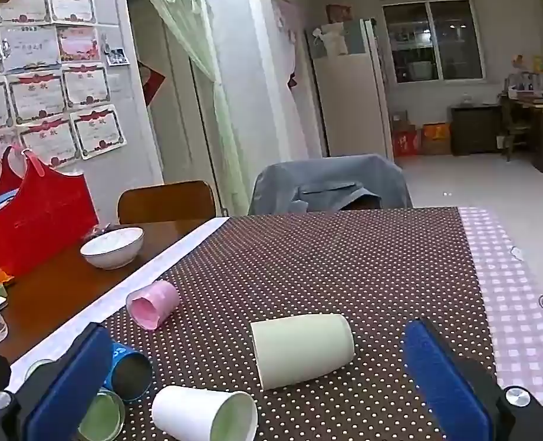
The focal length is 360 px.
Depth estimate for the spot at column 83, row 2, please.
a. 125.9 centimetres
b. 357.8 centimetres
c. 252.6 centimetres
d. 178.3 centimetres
a.
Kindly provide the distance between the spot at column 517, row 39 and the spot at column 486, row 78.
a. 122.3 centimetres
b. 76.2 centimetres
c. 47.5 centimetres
b.
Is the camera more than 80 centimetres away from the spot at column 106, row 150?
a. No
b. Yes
b.
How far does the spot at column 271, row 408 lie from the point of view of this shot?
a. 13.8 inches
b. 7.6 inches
a.
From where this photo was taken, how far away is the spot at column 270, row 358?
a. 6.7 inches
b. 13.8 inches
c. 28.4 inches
b.
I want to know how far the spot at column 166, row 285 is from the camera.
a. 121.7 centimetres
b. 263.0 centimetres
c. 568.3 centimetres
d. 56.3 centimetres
d.
